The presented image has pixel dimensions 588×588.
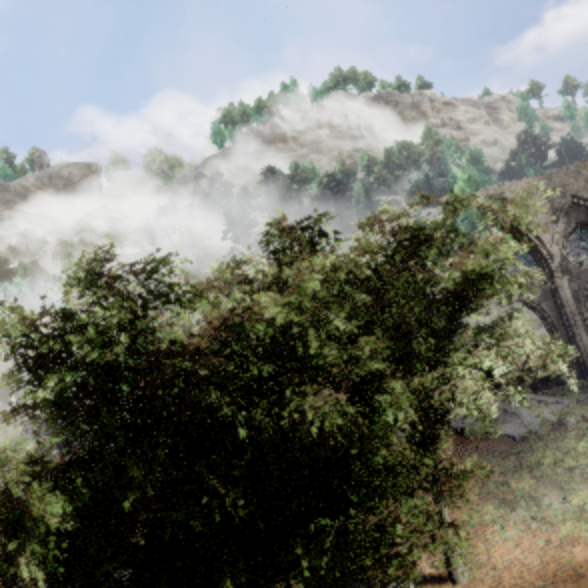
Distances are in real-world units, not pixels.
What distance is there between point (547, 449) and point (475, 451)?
273 centimetres

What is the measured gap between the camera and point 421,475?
526 inches

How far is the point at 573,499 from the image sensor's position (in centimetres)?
1918

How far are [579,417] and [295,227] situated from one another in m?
15.1

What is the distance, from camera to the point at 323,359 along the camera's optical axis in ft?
28.5

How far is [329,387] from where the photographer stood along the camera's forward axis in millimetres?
8260

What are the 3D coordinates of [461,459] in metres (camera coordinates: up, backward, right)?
(-6.04, -24.49, 6.23)

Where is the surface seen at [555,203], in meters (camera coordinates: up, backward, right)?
(4.48, -30.40, 12.51)

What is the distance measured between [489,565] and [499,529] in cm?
172

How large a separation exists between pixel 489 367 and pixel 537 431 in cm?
867

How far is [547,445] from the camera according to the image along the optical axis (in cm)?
2204

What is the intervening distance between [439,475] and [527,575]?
226 inches

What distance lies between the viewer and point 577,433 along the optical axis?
23.8 m

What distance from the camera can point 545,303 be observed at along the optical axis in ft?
98.7

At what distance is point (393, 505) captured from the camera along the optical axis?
30.4 feet

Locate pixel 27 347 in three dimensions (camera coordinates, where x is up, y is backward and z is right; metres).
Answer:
(-0.70, -9.05, -3.74)

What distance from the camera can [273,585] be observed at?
335 inches
